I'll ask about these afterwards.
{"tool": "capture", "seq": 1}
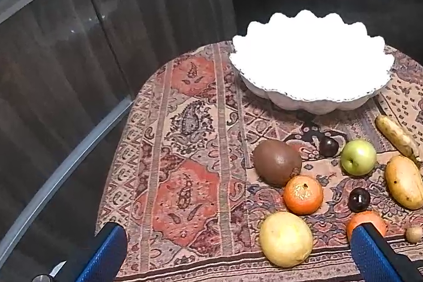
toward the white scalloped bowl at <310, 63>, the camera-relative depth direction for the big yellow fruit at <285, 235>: farther
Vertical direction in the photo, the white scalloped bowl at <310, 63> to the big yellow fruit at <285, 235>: down.
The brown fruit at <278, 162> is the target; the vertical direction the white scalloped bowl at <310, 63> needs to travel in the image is down.
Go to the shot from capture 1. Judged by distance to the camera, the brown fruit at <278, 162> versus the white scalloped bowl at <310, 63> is closer.
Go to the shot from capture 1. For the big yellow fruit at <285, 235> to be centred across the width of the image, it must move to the left.
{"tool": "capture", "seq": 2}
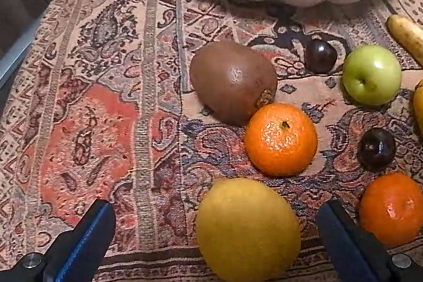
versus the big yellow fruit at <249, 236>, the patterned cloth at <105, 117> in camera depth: farther
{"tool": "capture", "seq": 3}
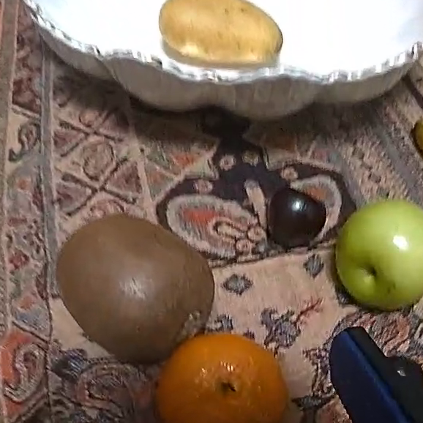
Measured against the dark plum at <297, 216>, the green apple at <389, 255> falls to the right in the image.
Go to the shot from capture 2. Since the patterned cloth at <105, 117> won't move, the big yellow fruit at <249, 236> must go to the left in the image to meet it.
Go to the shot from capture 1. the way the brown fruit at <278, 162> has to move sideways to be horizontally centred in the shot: left.
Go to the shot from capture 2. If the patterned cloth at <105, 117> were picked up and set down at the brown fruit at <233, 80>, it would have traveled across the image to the right.
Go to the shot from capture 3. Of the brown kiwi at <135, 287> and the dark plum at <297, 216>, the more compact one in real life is the dark plum.
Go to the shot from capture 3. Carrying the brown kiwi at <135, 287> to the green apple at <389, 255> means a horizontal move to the right in the frame.
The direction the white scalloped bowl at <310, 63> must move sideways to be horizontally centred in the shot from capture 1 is left.
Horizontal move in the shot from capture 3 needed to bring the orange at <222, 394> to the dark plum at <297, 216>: right.
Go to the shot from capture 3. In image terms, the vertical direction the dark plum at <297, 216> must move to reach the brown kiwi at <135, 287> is down.
